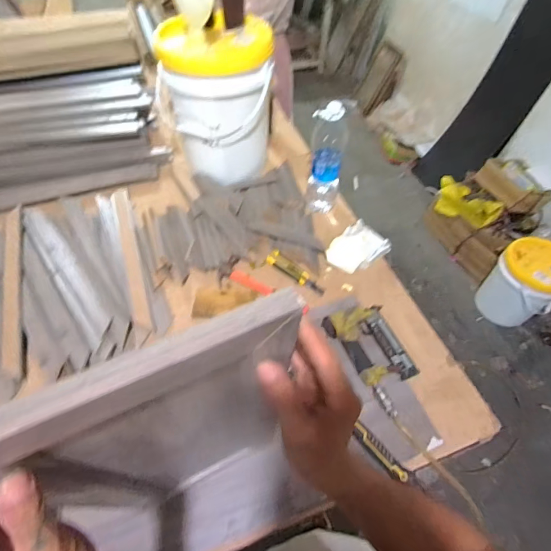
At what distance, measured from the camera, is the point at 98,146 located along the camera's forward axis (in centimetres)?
107.9

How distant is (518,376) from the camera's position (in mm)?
1677

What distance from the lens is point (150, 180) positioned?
1.091 m

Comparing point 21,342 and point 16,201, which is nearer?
point 21,342

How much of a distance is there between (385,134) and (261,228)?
2103 mm

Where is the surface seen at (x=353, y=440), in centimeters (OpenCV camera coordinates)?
(14.9, 31.3, 66.0)

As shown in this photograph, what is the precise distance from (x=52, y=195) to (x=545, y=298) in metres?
2.016

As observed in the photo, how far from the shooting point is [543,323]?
1801 millimetres

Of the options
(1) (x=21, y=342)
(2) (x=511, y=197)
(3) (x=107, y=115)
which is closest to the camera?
(1) (x=21, y=342)

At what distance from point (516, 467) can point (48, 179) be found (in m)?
2.050

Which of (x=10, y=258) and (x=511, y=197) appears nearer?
(x=10, y=258)

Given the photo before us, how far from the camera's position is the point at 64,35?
1.537 m

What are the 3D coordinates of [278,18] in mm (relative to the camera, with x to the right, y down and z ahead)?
(14, -1125, 1522)

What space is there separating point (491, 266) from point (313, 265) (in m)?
1.396

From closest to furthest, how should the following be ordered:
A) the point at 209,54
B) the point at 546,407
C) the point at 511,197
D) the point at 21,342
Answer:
the point at 21,342, the point at 209,54, the point at 546,407, the point at 511,197

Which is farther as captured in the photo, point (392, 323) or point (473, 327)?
point (473, 327)

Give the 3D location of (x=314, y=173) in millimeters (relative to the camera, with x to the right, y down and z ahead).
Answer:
(106, -278, 948)

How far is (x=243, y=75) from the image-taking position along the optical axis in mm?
867

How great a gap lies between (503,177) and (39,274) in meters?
2.178

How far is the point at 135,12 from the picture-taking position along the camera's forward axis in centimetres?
174.4

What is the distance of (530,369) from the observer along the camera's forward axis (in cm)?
172.6

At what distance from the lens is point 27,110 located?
3.558ft

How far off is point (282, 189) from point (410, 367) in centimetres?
62.3
